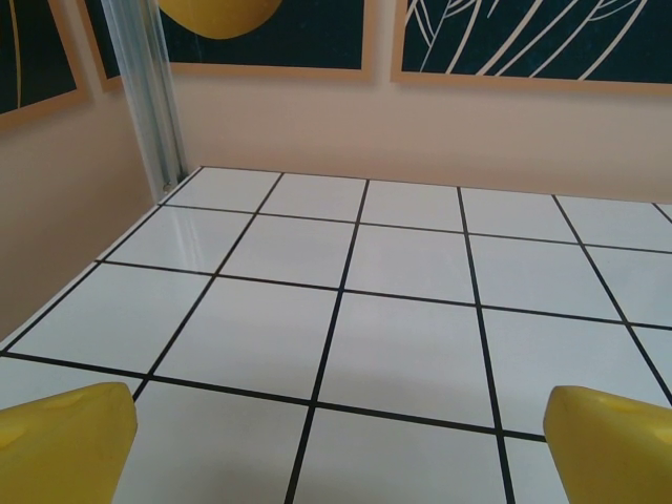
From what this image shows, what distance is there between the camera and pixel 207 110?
486mm

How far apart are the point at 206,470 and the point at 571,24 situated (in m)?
0.463

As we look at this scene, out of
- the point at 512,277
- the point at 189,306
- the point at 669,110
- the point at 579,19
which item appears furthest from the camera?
the point at 669,110

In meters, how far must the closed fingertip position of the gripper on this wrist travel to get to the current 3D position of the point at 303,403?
0.146

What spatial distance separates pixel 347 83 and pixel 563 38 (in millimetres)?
211

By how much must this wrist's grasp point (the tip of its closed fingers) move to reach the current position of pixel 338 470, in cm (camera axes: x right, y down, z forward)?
(0.1, 7.0, 10.5)

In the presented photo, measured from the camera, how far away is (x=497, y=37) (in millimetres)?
398

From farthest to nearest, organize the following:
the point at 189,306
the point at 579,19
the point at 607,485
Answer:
the point at 579,19 > the point at 189,306 > the point at 607,485

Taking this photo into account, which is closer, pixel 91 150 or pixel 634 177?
pixel 91 150

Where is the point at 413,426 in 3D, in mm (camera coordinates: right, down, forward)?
(42, 91, 218)

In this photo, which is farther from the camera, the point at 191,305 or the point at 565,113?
the point at 565,113

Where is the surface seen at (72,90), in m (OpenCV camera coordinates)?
(-0.238, -0.149, 0.375)

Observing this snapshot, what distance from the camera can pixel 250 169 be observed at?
499mm

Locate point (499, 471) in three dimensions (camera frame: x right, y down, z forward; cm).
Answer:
(8.0, 10.5, 19.8)

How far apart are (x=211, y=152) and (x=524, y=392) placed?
431 mm

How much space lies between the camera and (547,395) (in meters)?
0.235

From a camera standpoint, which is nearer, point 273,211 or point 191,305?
point 191,305

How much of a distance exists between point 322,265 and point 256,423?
14.7 centimetres

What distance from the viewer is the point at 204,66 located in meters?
0.459

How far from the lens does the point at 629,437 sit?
6.9 centimetres

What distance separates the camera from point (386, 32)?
411 millimetres

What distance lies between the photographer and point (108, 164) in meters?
0.424

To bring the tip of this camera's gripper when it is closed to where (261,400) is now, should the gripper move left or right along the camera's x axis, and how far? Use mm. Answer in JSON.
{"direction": "left", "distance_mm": 42}

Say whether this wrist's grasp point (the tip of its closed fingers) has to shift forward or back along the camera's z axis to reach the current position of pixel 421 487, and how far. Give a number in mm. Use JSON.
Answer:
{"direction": "forward", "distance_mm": 98}

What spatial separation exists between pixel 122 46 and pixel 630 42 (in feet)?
1.623

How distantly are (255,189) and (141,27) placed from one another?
203 mm

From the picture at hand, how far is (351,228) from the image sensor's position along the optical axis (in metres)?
0.385
